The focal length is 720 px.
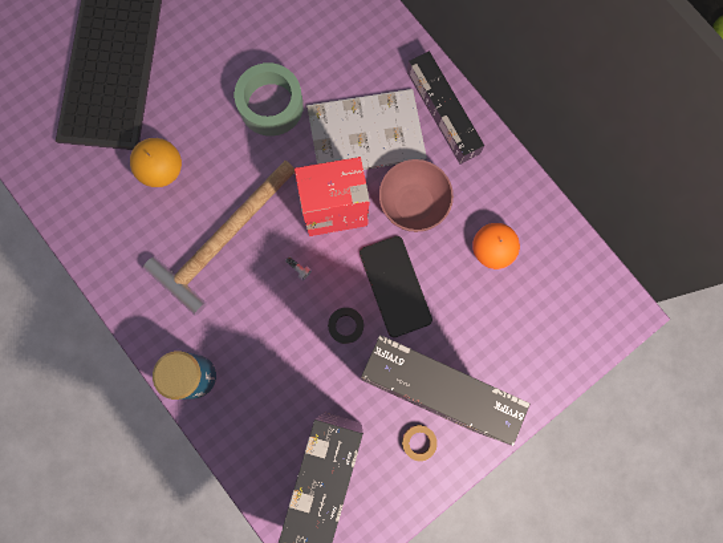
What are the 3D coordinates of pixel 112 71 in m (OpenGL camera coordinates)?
(-0.408, 0.329, -1.186)

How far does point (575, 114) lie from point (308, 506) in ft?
2.538

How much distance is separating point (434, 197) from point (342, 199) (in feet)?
0.708

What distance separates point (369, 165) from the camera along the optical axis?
1.172 metres

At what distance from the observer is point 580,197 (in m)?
1.393

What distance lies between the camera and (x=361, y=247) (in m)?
1.159

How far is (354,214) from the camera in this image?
3.512ft

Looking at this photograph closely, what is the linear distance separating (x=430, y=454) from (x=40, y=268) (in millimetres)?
1347

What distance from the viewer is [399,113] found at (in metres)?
1.187

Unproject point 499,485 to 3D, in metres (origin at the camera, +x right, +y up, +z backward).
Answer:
(0.363, -0.560, -1.897)

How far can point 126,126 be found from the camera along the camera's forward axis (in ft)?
3.843

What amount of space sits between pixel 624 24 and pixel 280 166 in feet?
1.805

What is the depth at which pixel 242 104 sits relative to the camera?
1.146m

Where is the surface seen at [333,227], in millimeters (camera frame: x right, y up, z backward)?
(-43, 69, -1131)

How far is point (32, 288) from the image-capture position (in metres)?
1.972

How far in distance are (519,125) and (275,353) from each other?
676 millimetres

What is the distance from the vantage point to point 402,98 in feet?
3.906
